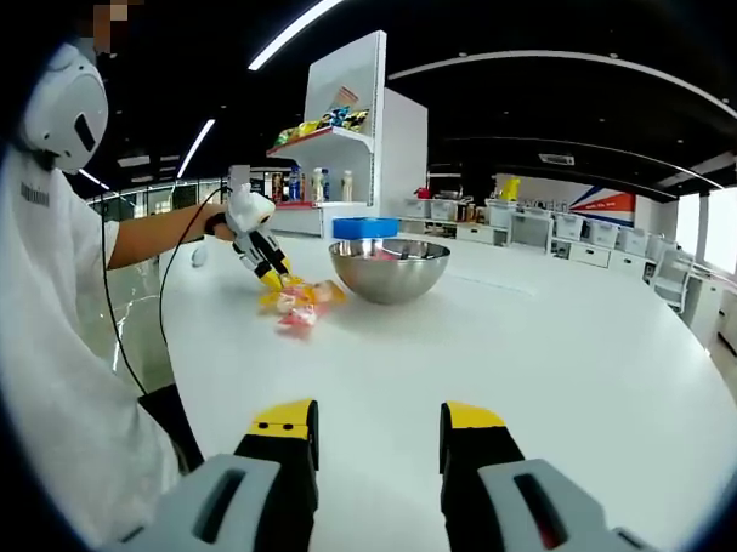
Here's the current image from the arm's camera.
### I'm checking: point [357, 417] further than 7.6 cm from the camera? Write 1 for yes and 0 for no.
1

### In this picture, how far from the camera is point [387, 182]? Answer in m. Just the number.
3.060

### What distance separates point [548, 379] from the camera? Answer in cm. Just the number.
20.7

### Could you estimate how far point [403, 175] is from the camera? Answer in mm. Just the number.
3244

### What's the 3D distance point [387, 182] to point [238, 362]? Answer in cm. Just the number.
310.6

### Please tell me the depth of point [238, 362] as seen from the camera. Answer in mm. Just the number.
251

